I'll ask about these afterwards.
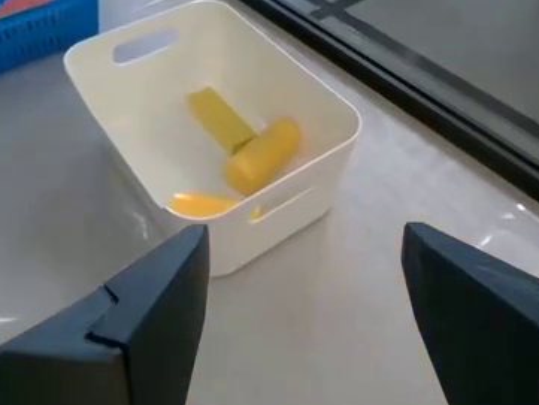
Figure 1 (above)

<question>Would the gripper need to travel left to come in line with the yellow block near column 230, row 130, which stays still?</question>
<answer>Yes.</answer>
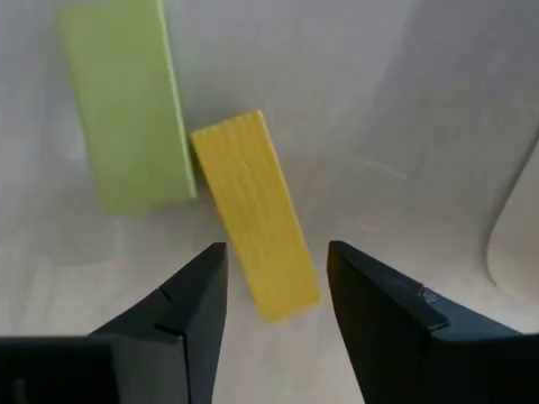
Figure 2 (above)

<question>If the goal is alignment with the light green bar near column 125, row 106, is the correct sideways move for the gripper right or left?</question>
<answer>Left.</answer>
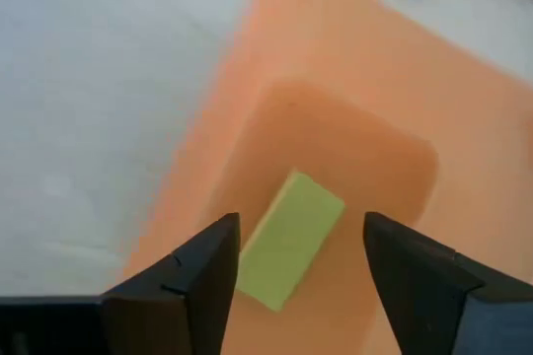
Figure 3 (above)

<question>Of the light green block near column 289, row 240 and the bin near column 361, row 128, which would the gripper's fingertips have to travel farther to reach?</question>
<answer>The bin.</answer>
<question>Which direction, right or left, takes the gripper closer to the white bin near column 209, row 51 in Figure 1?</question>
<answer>Left.</answer>
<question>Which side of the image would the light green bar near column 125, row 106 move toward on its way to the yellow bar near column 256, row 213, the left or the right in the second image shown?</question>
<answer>Right.</answer>
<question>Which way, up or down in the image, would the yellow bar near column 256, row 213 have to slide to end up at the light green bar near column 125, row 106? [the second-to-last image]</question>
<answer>Up.</answer>
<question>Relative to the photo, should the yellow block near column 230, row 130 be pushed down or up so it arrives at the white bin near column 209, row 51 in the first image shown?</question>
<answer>Up.</answer>
